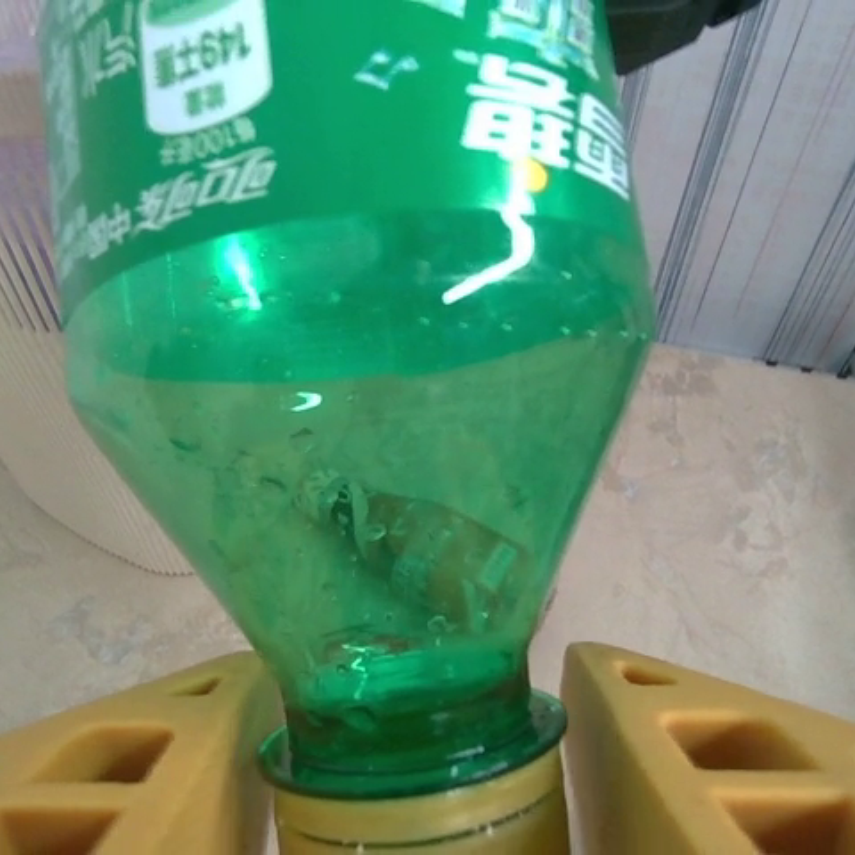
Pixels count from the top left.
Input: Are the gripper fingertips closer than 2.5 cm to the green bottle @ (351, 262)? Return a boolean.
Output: False
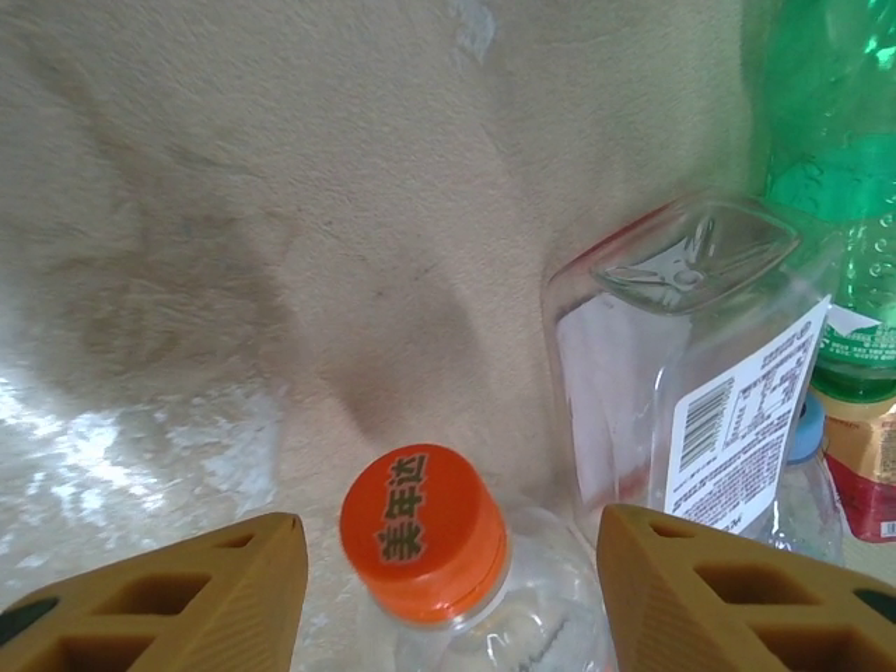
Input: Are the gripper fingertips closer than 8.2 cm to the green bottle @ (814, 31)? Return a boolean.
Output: False
